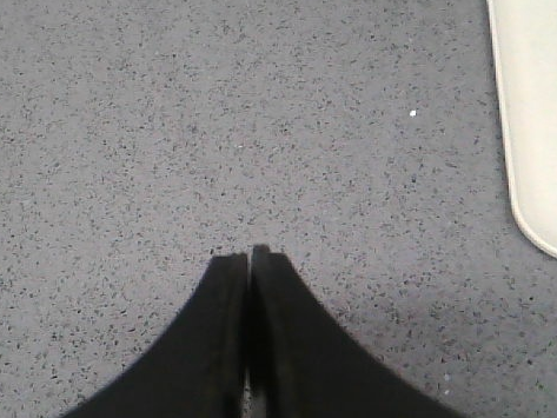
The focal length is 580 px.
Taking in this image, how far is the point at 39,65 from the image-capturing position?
1.395ft

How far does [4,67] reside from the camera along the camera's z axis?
428 millimetres

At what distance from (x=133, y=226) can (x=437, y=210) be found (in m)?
0.183

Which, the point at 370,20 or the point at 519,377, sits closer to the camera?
the point at 519,377

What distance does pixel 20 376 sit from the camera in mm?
329

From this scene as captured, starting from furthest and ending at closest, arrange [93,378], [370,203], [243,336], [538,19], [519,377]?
1. [538,19]
2. [370,203]
3. [93,378]
4. [519,377]
5. [243,336]

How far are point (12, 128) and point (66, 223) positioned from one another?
94 mm

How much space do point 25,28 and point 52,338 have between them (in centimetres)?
25.3

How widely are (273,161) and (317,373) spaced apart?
29.5 centimetres

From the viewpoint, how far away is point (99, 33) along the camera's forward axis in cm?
43.2

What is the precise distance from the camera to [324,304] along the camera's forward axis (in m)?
0.326

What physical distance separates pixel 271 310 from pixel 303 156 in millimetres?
276

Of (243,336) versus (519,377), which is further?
(519,377)

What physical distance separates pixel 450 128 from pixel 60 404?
277mm

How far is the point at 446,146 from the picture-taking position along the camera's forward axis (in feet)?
1.174

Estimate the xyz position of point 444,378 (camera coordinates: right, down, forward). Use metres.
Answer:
(0.083, 0.084, 0.304)

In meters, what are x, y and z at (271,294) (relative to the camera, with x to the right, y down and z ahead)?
(-0.001, 0.015, 0.101)

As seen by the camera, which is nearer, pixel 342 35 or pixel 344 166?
pixel 344 166

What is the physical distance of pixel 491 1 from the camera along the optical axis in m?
0.387

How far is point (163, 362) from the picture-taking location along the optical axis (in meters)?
0.079

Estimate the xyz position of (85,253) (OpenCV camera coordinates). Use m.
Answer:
(-0.119, 0.028, 0.356)

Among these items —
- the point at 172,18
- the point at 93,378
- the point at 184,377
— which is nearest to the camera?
the point at 184,377

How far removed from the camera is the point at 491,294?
1.045 feet
